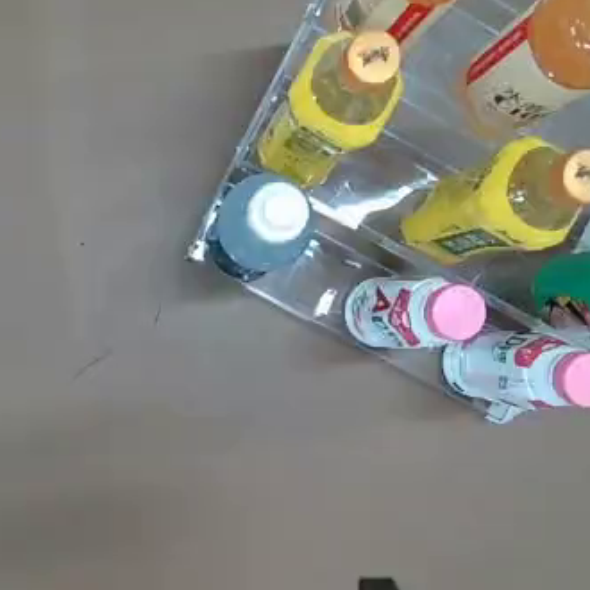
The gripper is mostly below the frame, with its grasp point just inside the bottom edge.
- Work out how far the gripper fingertips are from the cap at 585,376. Measure in inches. Answer in a sentence.
- The Euclidean distance from the gripper fingertips to the cap at 585,376 is 17.3 inches.
